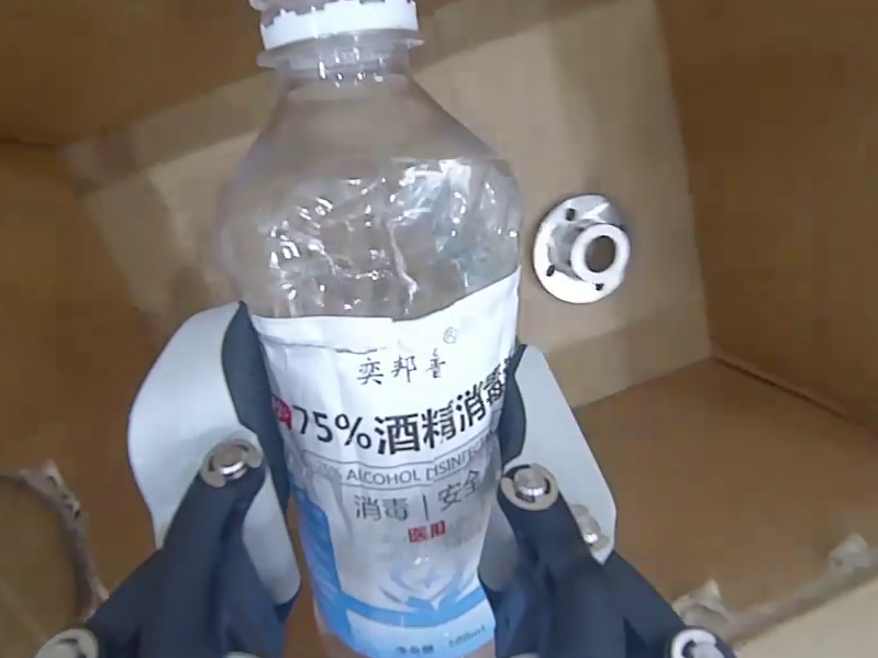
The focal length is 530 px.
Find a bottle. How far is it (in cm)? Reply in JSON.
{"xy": [370, 221], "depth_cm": 9.3}
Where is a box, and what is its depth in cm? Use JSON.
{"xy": [766, 12], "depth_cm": 21.1}
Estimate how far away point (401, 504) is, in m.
0.117
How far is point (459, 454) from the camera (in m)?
0.114
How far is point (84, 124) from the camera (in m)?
0.218
